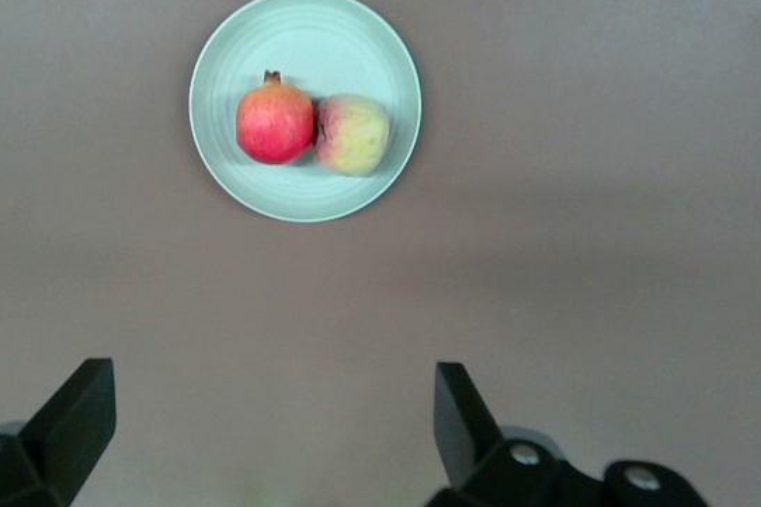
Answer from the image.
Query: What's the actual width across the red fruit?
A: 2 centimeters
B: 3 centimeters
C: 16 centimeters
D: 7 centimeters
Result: D: 7 centimeters
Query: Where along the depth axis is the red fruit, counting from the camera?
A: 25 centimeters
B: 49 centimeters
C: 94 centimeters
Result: B: 49 centimeters
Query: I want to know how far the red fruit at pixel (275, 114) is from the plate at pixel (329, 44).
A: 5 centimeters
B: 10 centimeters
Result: B: 10 centimeters
